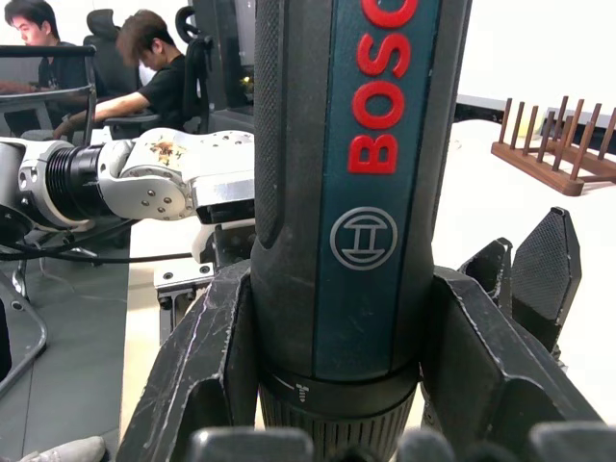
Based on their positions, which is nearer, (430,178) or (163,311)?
(430,178)

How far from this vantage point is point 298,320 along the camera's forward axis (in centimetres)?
6.9

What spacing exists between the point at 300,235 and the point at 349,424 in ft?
0.139

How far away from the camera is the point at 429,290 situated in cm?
7.6

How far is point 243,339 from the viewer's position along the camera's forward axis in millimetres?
70

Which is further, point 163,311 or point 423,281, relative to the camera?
point 163,311

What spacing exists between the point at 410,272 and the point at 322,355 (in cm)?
2.3

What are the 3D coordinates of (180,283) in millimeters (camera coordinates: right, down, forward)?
(-68, 27, 192)

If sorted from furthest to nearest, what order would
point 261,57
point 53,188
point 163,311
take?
point 53,188, point 163,311, point 261,57

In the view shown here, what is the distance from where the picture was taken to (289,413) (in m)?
0.079

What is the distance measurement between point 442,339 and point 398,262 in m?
0.020

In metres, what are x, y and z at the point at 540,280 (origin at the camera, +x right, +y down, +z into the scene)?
(0.103, 0.023, 0.171)

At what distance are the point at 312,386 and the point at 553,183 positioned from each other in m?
0.603

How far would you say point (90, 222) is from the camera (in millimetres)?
300

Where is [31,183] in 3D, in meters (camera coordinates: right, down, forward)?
(-0.203, -0.034, 0.266)

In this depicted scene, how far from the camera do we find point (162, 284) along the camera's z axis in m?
0.188

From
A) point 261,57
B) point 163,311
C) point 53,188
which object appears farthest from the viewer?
point 53,188

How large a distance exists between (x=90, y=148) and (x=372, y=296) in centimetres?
27.6

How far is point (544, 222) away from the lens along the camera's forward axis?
6.40 inches

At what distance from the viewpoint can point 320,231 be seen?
0.207 ft

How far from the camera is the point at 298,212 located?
0.206 ft

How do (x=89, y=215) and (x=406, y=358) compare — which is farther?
(x=89, y=215)

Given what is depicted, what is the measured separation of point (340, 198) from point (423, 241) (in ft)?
0.059
